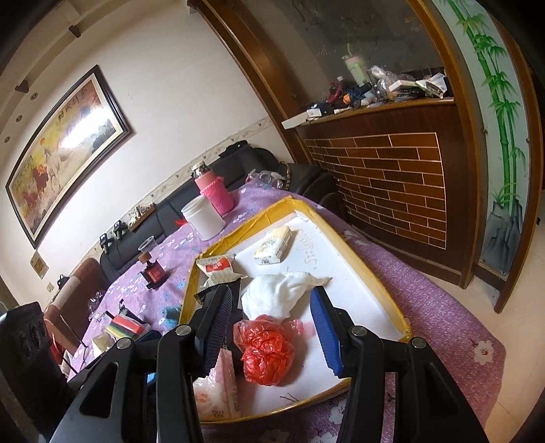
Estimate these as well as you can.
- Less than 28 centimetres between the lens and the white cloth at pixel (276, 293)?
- Yep.
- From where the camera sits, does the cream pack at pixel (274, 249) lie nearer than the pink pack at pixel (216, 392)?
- Nope.
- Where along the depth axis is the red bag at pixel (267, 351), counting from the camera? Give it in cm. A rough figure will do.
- ~16 centimetres.
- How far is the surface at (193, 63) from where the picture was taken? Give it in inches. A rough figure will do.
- ~54 inches.
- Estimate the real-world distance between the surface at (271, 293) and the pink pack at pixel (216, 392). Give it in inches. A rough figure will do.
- ~5 inches.
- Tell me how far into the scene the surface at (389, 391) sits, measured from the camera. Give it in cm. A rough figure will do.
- ~11 centimetres.
